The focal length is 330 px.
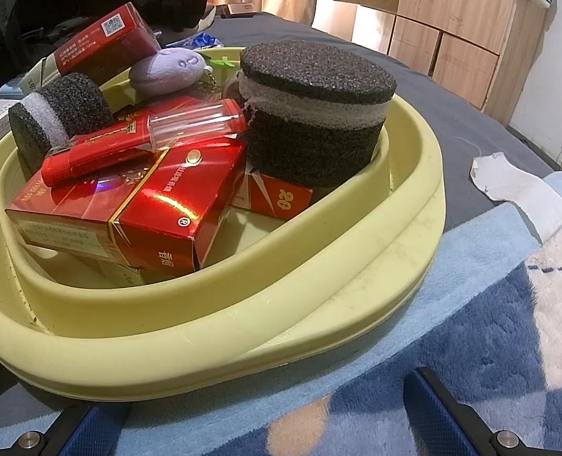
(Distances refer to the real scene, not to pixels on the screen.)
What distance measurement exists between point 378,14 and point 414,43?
0.332 metres

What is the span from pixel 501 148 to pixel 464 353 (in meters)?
0.238

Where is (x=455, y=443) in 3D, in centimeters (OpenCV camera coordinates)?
(4.9, 5.6, 6.6)

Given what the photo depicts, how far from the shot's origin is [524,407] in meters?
0.094

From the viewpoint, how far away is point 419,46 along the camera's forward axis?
4.786 feet

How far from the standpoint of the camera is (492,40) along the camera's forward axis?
1.093m

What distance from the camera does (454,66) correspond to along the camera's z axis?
1.328m

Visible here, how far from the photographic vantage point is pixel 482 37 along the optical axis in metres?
1.126

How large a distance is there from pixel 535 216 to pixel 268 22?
57.8 cm

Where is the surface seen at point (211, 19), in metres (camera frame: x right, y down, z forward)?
(-0.112, -0.362, 0.478)

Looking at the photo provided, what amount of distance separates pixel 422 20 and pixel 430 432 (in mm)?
1865

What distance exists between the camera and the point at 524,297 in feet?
0.415

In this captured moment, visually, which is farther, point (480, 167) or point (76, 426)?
point (480, 167)

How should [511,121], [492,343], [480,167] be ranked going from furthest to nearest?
[511,121], [480,167], [492,343]

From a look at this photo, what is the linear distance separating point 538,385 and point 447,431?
7.6 centimetres

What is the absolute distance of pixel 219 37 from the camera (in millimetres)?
428

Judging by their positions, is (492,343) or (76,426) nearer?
(76,426)

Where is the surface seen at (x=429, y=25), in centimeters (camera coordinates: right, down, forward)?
(76.2, -106.9, 134.5)

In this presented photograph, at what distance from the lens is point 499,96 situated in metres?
1.276

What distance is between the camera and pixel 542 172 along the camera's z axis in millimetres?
249

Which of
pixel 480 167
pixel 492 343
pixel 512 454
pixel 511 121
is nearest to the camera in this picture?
pixel 512 454

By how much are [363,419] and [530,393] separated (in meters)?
0.080

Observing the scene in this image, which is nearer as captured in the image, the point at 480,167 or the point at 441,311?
the point at 441,311
